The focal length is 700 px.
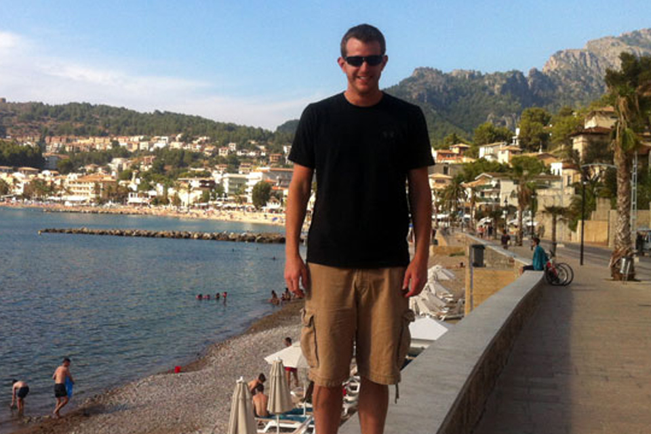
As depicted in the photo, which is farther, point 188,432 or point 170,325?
point 170,325

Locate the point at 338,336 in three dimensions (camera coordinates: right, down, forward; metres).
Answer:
(0.06, 0.51, 2.98)

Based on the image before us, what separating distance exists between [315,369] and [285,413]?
34.0 feet

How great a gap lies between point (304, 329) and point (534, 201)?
2445 inches

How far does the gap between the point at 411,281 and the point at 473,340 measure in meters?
2.96

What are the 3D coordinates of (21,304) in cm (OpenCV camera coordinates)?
(-1645, 475, 3784)

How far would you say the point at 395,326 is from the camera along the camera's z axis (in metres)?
2.98

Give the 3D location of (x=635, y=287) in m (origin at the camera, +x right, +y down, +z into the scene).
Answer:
(7.58, 1.73, 17.09)

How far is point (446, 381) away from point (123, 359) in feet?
70.9

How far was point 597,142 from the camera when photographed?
6444 cm

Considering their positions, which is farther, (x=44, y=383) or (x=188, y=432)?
(x=44, y=383)

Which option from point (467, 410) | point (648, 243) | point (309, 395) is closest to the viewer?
point (467, 410)

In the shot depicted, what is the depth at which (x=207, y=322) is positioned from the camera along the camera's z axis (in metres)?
32.8

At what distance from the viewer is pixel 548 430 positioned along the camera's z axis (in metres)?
4.75

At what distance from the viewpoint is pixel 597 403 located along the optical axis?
548 centimetres

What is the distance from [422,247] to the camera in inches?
121

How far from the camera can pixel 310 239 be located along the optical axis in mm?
3119

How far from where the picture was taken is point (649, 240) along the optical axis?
3994 centimetres

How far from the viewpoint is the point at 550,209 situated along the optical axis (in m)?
45.6

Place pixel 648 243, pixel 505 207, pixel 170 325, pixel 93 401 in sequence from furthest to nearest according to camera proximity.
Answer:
1. pixel 505 207
2. pixel 648 243
3. pixel 170 325
4. pixel 93 401

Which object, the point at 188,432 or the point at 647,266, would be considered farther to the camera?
the point at 647,266

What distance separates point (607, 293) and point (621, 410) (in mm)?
10921

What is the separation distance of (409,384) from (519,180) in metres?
48.4
